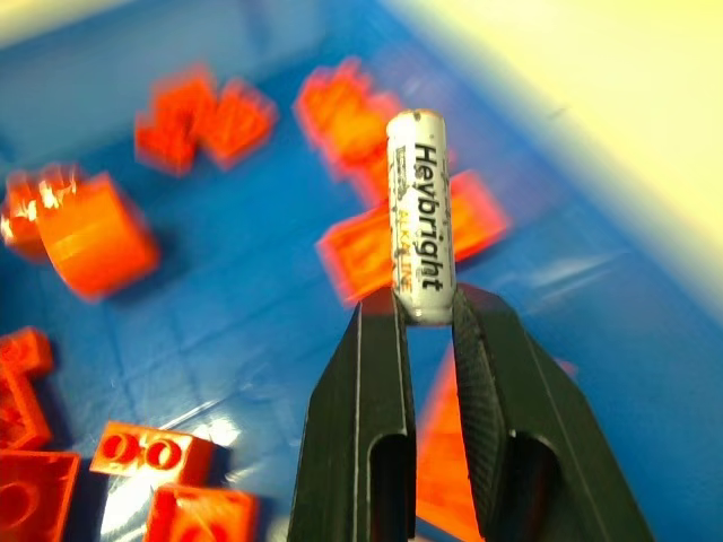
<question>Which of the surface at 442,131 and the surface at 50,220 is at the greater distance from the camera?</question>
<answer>The surface at 50,220</answer>
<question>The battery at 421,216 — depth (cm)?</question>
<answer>Approx. 10.0 cm</answer>
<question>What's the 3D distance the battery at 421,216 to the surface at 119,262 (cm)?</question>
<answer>Approx. 14.4 cm</answer>
